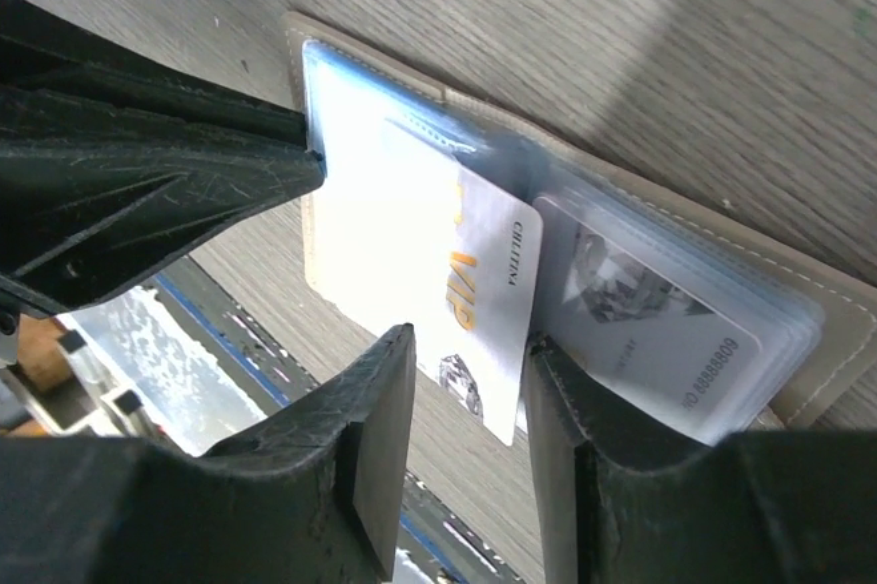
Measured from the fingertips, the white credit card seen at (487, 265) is 22 mm away.
